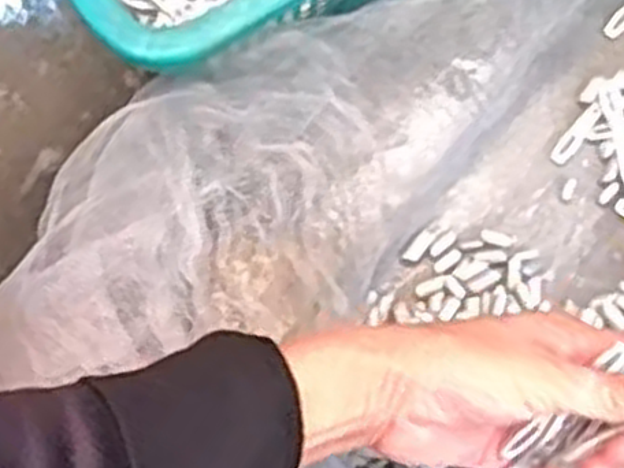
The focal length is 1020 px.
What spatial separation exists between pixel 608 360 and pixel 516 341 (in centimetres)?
4.3

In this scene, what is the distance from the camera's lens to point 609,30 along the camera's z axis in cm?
62.0

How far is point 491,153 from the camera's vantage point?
59.8 cm

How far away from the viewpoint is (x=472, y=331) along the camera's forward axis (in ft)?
1.28

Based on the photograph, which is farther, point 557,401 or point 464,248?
point 464,248

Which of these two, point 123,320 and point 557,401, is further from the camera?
point 123,320

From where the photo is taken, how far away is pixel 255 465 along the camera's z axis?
1.148ft

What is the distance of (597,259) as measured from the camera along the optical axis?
1.922 ft

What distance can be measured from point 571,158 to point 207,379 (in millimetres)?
327

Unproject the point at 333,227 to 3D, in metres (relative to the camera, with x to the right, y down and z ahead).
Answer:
(0.011, -0.003, 0.512)

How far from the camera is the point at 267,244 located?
46.9cm

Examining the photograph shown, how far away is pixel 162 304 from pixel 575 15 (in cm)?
32.7

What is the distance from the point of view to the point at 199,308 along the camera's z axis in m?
0.44

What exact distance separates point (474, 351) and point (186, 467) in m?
0.12

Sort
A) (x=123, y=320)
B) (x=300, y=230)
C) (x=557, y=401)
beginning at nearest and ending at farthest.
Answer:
(x=557, y=401) < (x=123, y=320) < (x=300, y=230)

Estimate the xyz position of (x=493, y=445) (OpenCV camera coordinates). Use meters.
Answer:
(0.076, 0.088, 0.421)

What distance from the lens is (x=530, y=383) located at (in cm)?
38.0

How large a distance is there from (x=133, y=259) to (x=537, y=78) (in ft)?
0.93

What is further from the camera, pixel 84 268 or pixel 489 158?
pixel 489 158

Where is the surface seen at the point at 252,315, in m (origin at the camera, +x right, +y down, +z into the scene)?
(-0.026, 0.036, 0.454)

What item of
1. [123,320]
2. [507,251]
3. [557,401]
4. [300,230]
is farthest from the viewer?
[507,251]

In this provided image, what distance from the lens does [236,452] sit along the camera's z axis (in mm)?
345

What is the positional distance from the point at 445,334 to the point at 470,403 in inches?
1.10
